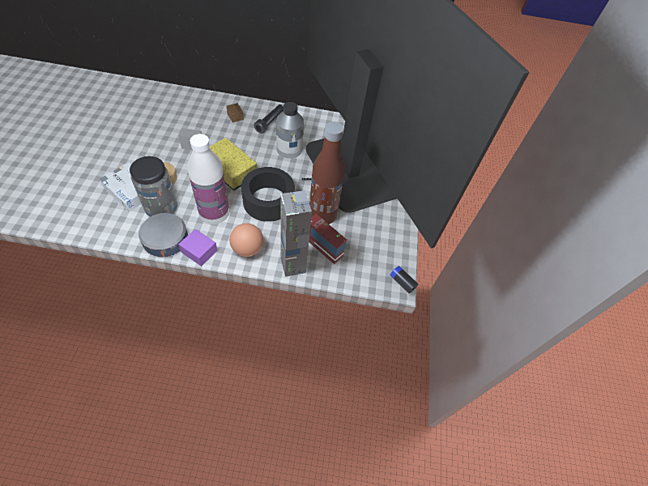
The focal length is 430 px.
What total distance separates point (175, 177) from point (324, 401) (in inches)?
36.72

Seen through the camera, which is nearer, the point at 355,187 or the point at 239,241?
the point at 239,241

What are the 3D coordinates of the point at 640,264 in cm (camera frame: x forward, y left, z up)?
(59.8, -44.3, -3.0)

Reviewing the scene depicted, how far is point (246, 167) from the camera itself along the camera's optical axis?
897 millimetres

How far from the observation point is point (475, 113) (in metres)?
0.562

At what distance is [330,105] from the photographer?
51.04 inches

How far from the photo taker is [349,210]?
35.30 inches

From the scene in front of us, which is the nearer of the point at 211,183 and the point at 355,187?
the point at 211,183

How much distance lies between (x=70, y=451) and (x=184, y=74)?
1201 mm

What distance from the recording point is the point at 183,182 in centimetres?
91.2

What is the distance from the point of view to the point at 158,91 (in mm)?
1068

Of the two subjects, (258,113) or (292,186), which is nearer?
(292,186)

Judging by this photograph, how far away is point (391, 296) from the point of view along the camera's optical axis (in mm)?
801

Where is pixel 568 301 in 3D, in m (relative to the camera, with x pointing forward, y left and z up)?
(0.757, -0.432, -0.104)

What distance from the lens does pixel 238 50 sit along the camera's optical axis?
119.3 centimetres

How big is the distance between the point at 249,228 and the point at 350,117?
0.979 feet

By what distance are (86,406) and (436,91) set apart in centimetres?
142.4
